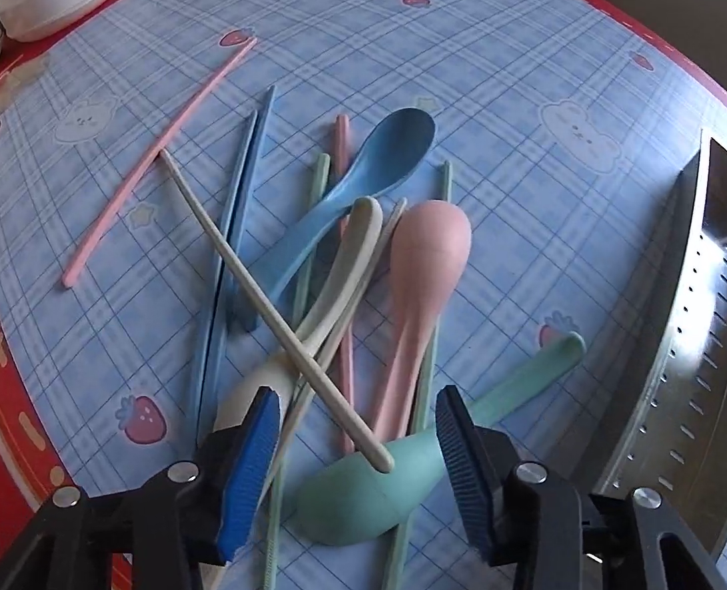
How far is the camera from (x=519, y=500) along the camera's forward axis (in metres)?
0.071

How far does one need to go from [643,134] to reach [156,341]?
1.164ft

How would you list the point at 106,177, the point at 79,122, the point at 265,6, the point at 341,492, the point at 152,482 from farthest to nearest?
the point at 265,6 → the point at 79,122 → the point at 106,177 → the point at 341,492 → the point at 152,482

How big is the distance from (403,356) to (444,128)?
5.76 inches

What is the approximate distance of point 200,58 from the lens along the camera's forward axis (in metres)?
0.270

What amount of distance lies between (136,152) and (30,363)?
153 millimetres

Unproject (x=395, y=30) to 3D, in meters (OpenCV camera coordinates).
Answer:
(0.026, -0.208, 0.275)

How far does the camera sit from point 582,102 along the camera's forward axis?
0.250m

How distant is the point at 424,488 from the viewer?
0.498ft

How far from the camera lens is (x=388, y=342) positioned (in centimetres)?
18.8

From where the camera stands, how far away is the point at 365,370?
7.24 inches

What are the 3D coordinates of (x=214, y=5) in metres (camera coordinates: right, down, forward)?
(-0.142, -0.278, 0.303)

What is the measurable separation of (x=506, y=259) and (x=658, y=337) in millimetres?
88

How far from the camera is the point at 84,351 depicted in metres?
0.186

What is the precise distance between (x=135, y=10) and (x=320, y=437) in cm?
45.9

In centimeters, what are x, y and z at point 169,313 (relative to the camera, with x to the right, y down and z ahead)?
(-9.9, 1.0, 19.4)

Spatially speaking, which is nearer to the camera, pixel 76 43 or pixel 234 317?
pixel 234 317

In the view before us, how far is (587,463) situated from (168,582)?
17.3cm

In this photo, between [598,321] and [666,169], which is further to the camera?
[666,169]

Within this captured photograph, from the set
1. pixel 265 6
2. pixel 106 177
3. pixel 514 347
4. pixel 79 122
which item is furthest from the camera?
pixel 265 6

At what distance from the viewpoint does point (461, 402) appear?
105 millimetres

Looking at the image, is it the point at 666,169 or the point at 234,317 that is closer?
the point at 234,317

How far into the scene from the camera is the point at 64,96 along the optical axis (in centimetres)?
26.6
